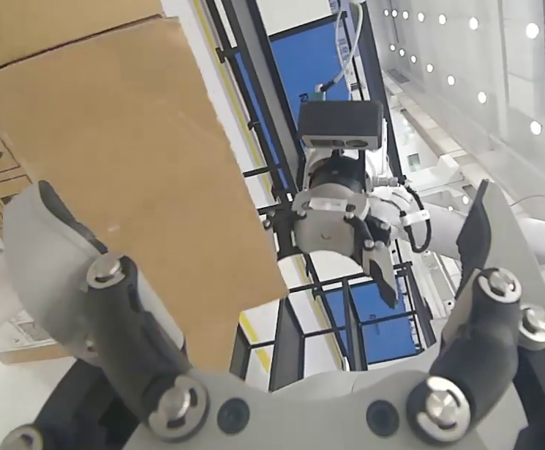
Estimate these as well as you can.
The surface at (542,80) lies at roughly 3.836 metres from the camera.
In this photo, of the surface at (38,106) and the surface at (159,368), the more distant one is the surface at (38,106).
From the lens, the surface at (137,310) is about 0.077 metres away.
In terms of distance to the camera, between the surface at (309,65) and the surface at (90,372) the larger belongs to the surface at (309,65).
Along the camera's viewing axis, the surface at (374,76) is 0.948 metres out.
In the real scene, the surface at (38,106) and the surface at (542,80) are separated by 5.374 metres, point to point.
